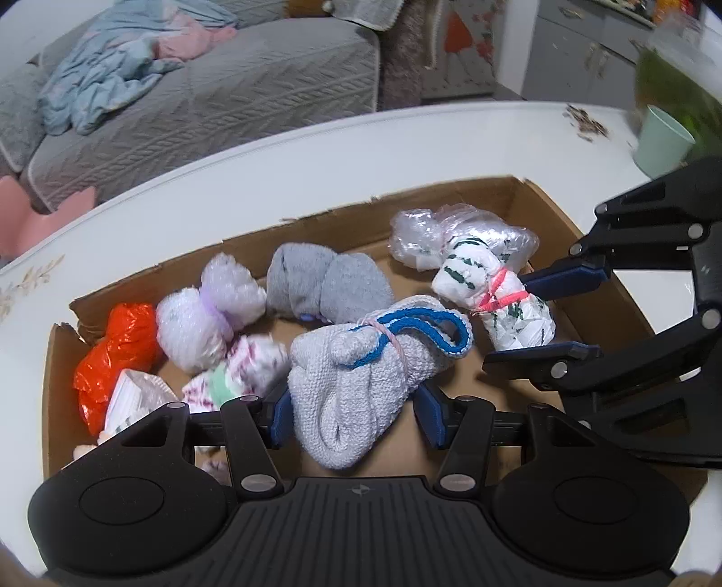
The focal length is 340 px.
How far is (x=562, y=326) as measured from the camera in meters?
0.180

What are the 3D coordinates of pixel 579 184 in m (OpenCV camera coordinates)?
(0.207, -0.122, 0.264)

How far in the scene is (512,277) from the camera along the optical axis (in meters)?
0.148

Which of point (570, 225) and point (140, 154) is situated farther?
point (140, 154)

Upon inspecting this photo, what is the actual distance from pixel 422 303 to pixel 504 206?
0.115 m

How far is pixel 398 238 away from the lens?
0.592 ft

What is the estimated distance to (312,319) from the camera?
173 mm

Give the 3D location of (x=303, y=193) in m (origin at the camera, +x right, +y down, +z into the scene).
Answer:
(-0.048, -0.092, 0.251)

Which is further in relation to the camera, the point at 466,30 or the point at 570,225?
the point at 466,30

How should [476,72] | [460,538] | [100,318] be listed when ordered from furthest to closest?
[476,72] > [100,318] > [460,538]

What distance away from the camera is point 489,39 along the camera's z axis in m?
0.963

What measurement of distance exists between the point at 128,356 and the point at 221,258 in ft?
0.243

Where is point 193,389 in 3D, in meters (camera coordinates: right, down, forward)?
(-0.080, 0.036, 0.142)

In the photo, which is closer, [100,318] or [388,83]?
[100,318]

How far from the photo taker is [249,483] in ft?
0.202

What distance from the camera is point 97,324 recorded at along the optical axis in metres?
0.162

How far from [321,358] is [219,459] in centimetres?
6.5

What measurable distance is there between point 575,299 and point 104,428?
266 millimetres

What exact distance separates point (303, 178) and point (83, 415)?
0.766ft

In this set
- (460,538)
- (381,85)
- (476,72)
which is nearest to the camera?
(460,538)

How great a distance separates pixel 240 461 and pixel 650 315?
275 millimetres

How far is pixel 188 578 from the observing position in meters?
0.034

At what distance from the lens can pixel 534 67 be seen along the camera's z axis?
3.131ft
